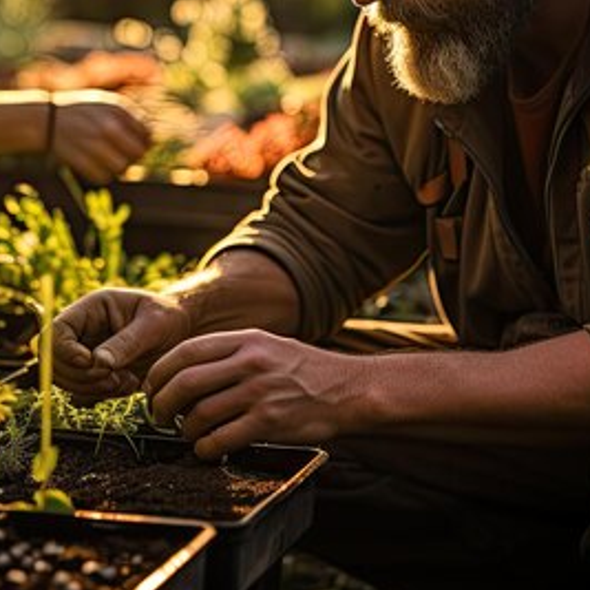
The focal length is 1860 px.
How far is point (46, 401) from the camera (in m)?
2.272
